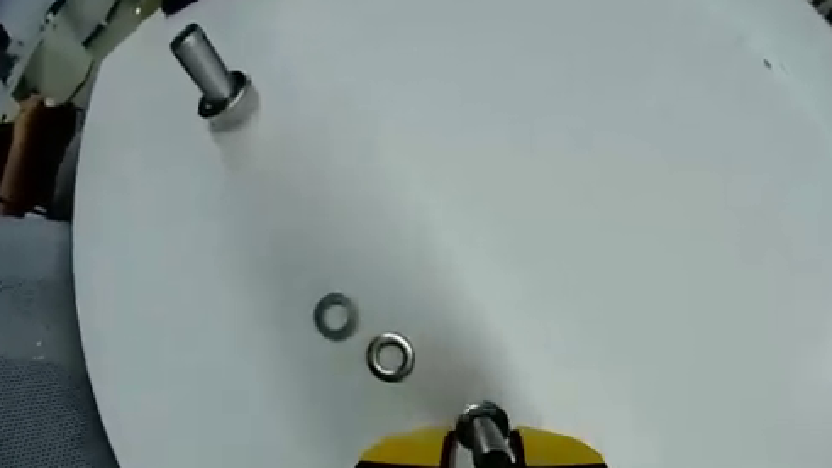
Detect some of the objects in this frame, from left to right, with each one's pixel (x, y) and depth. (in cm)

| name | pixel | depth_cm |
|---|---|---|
| metal cylinder | [204, 48] | 11.6 |
| silver metal ring | [336, 299] | 14.2 |
| silver metal ring | [377, 345] | 13.8 |

